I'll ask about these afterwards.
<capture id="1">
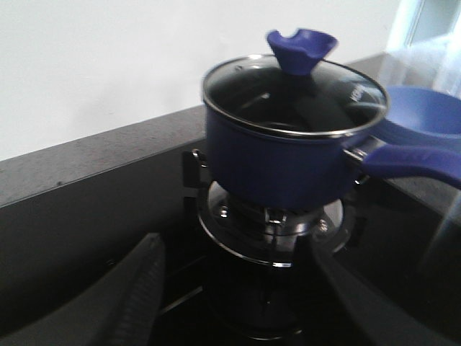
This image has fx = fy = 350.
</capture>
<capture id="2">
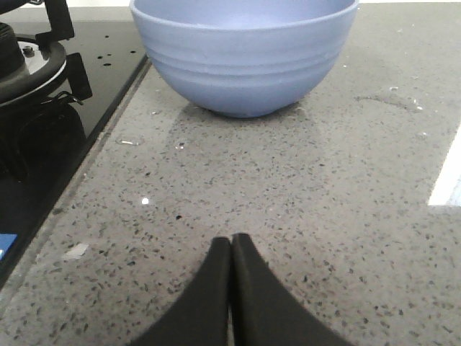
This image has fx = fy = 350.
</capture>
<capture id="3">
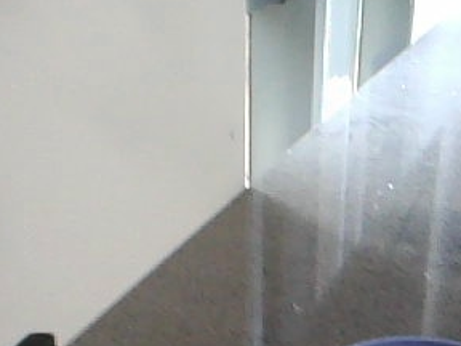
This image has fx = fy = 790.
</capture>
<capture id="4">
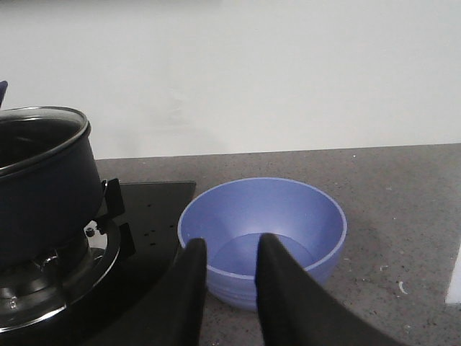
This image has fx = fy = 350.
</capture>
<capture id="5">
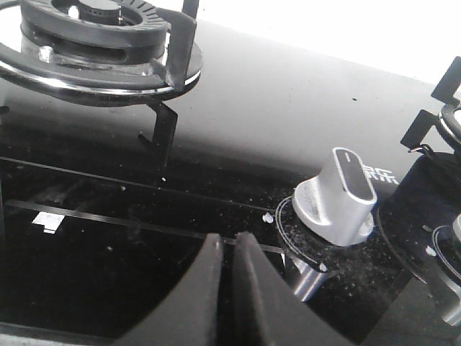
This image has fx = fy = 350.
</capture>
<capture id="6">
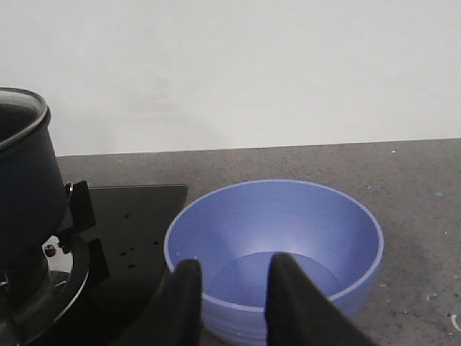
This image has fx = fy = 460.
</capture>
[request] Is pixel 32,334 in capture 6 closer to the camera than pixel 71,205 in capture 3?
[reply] Yes
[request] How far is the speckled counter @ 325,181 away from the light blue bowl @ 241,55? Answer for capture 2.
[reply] 84 millimetres
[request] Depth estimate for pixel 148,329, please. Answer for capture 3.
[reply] 562 millimetres
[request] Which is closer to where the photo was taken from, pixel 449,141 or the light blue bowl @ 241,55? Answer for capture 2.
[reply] The light blue bowl @ 241,55
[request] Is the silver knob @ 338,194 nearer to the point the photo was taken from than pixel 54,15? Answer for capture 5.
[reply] Yes
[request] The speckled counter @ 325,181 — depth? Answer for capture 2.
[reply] 199 millimetres
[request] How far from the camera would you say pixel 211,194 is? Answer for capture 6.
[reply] 380 millimetres
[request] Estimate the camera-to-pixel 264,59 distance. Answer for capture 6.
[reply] 565 millimetres
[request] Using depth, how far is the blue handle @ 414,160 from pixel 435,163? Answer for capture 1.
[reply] 13 millimetres
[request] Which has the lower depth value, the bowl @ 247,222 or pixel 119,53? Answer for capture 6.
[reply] The bowl @ 247,222
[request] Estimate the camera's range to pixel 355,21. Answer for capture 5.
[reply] 559 millimetres
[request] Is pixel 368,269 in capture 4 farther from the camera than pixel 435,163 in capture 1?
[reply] Yes
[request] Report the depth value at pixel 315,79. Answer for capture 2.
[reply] 223 millimetres
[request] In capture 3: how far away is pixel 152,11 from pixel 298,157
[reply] 336 millimetres
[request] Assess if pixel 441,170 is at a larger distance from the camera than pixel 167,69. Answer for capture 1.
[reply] No
